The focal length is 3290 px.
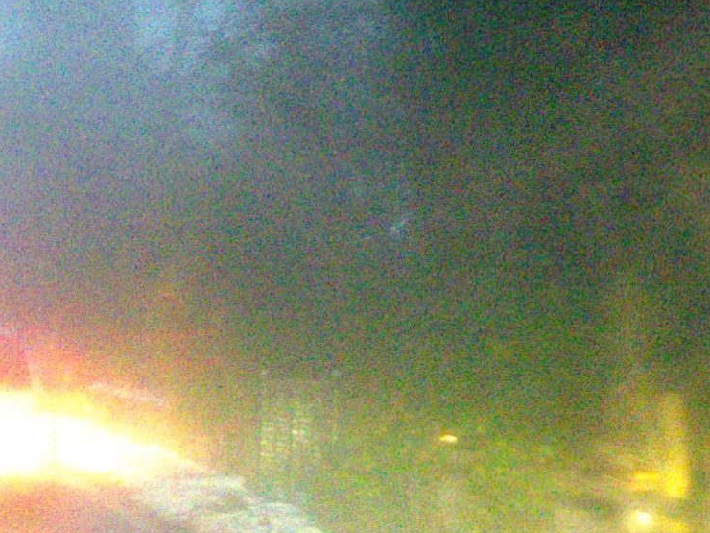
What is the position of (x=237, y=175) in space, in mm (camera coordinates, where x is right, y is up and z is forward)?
(-1029, 791, 28811)

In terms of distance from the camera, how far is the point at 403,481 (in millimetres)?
20881

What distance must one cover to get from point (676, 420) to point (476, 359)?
13.5ft

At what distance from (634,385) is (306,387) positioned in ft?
36.1

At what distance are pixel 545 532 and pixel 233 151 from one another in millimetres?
12918

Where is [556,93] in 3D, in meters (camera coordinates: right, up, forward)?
(0.78, 0.66, 12.81)

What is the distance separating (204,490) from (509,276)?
1050cm

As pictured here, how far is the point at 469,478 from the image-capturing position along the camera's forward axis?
1872 centimetres

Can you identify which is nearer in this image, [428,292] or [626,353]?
[626,353]

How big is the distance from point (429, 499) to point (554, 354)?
184 inches

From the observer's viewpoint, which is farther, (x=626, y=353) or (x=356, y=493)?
(x=356, y=493)

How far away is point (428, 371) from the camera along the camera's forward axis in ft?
65.2

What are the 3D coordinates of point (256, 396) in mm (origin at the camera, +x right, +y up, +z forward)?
(-835, -1094, 28032)

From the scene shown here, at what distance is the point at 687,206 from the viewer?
1230cm

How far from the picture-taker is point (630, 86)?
11354mm

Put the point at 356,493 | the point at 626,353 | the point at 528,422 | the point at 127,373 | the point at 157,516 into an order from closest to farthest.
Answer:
the point at 626,353 < the point at 528,422 < the point at 356,493 < the point at 157,516 < the point at 127,373

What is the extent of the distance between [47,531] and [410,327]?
360 centimetres

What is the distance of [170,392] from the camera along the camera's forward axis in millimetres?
35155

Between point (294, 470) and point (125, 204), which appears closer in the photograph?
point (294, 470)

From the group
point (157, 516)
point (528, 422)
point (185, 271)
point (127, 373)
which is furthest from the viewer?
point (127, 373)

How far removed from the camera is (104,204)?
40043 mm

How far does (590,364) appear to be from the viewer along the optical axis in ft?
51.1

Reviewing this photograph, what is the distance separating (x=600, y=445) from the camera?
15.5 m
